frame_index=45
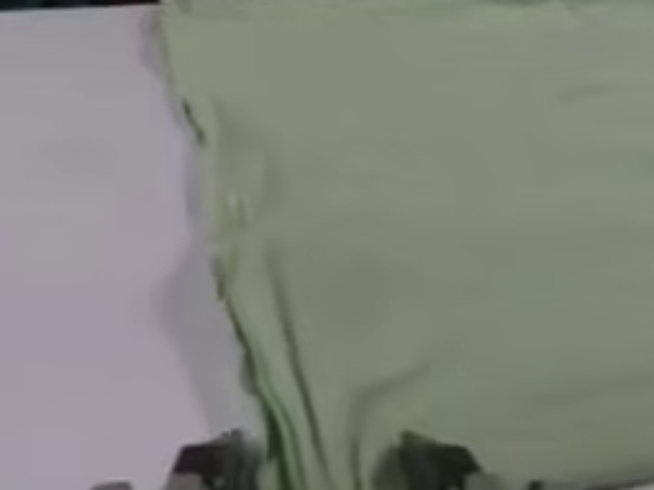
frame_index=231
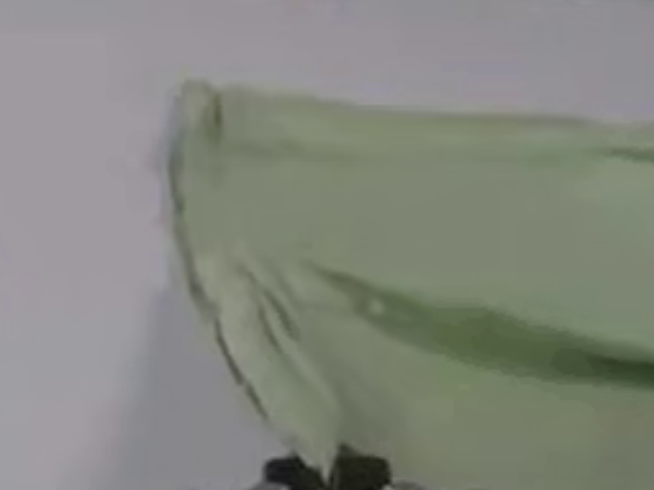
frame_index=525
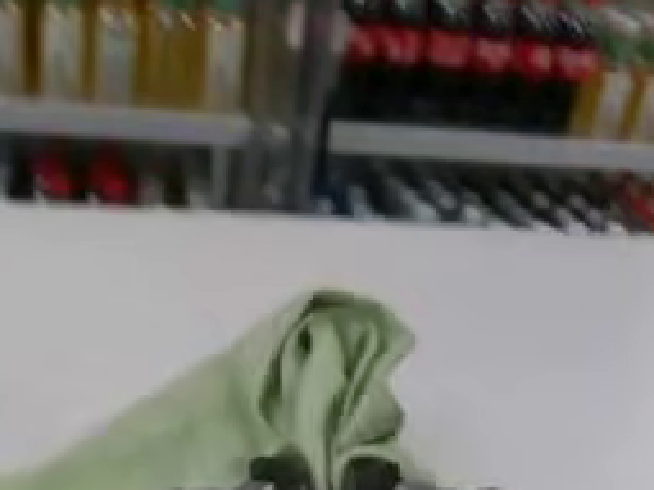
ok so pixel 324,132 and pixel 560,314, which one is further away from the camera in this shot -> Pixel 324,132.
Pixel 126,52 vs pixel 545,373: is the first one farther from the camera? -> Yes.
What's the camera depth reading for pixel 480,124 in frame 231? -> 19.0 inches.
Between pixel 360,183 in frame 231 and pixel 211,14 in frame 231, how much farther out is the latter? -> 5.6 inches.
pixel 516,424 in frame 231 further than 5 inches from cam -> Yes.
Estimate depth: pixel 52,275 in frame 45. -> 12.4 inches.
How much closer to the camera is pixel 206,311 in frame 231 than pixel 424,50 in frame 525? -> 35.8 inches.
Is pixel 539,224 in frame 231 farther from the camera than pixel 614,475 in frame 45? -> Yes.
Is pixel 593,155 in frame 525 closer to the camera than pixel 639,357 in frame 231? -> No.
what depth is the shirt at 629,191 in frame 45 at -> 15.2 inches.
